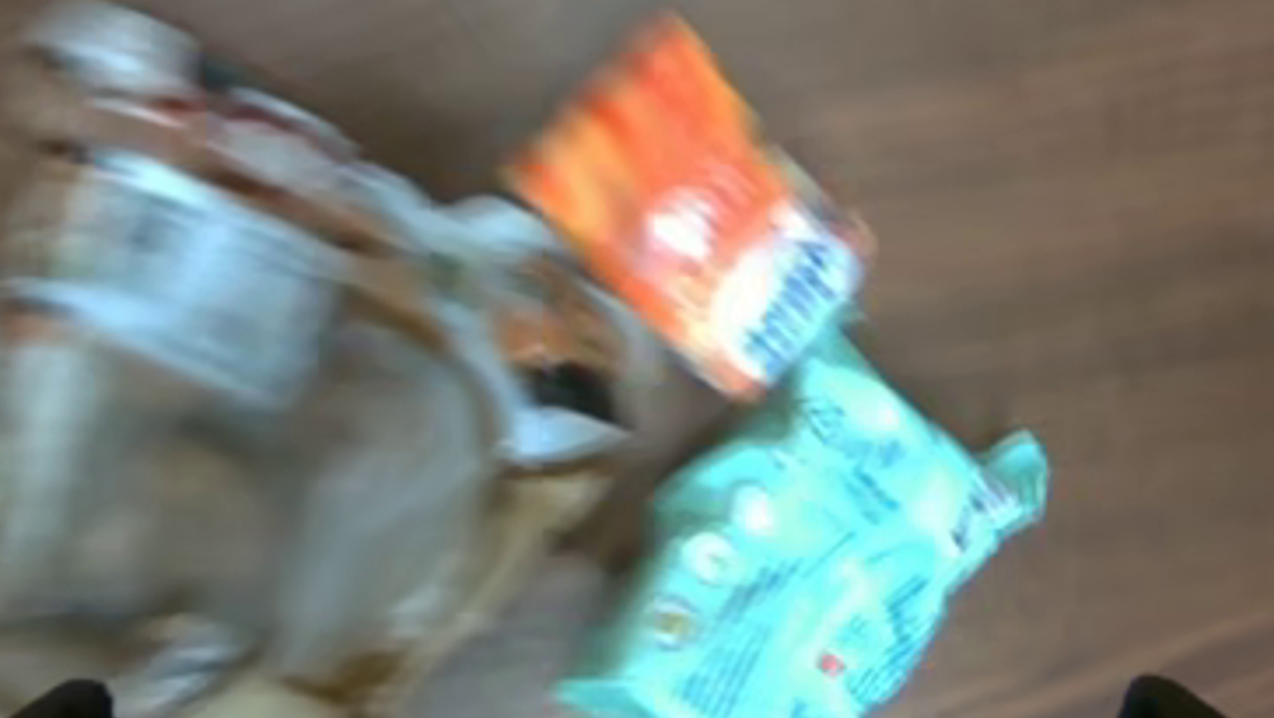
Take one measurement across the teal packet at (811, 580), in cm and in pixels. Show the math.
Physical size ≈ 7.7 cm
Edges: (679, 473), (916, 665)
Apparent size = √((916 - 679)² + (665 - 473)²) = 305 px
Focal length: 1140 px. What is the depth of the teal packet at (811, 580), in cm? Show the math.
Distance from the camera = focal length · physical size / apparent size = 1140 · 7.7 / 305 = 28.8 cm
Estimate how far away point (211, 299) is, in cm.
23.9
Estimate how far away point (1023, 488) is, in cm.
27.6
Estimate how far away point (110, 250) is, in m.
0.239
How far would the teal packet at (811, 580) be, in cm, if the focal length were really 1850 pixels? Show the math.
Distance from the camera = focal length · physical size / apparent size = 1850 · 7.7 / 305 = 46.7 cm
